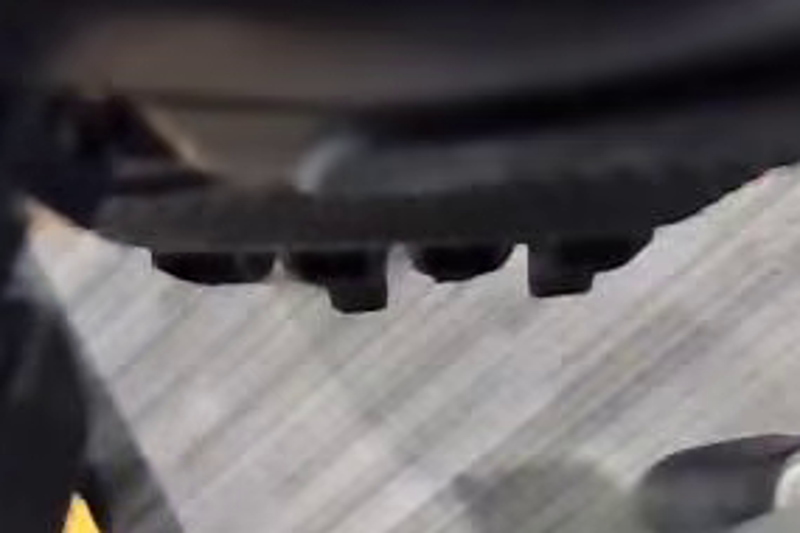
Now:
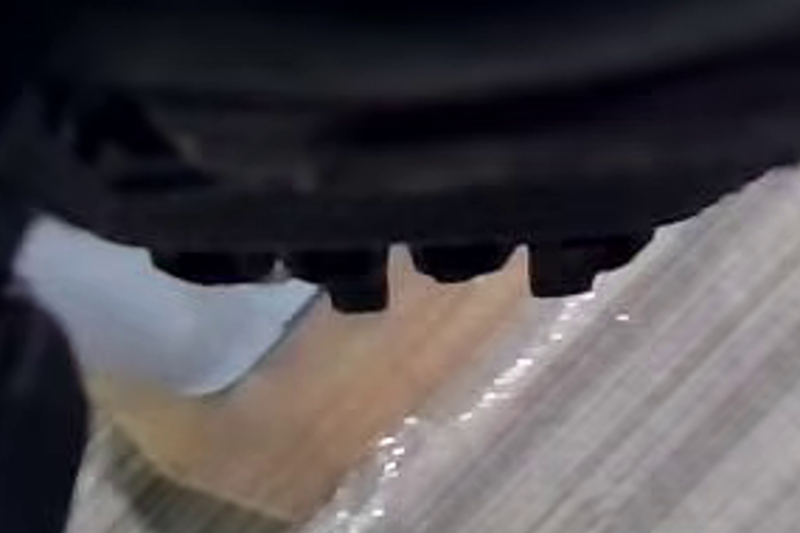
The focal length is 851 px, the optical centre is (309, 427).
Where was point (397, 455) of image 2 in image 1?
hidden
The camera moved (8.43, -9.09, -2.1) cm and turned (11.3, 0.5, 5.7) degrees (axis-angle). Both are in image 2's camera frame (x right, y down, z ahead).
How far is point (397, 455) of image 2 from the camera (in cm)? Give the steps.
Match in image 1: hidden, so can't triangulate
Depth ≈ 69.7 cm
